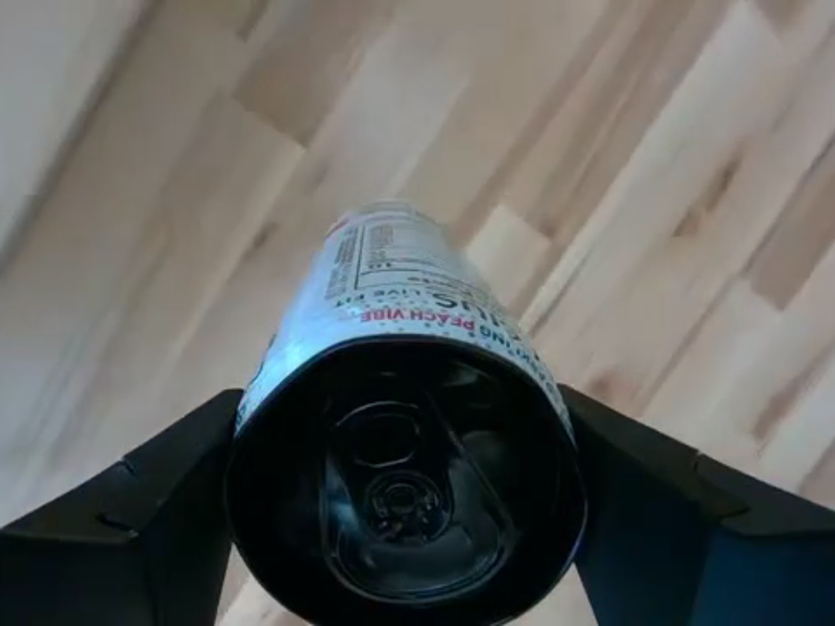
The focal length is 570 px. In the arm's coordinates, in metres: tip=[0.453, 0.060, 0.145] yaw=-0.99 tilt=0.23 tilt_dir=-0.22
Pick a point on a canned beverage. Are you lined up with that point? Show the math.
Canned beverage: pixel (404, 492)
Going straight down, the gripper lands at: (393, 416)
Error right in the picture ~ -0.004 m
Error up in the picture ~ -0.003 m
Picture right, in the arm's axes = (cos(yaw), sin(yaw)) = (cos(-0.99), sin(-0.99)) = (0.549, -0.836)
Picture up, in the arm's axes = (-sin(yaw), cos(yaw)) = (0.836, 0.549)
Move = error right * picture right + error up * picture up = -0.004 * (0.549, -0.836) + (-0.003) * (0.836, 0.549) = (-0.005, 0.002) m
Goal = tip + move = (0.453, 0.060) + (-0.005, 0.002) = (0.448, 0.062) m
Length of the move = sqrt((-0.005)**2 + 0.002**2) = 0.005 m
Lined up (within 0.02 m)? 0.005 < 0.02, so yes
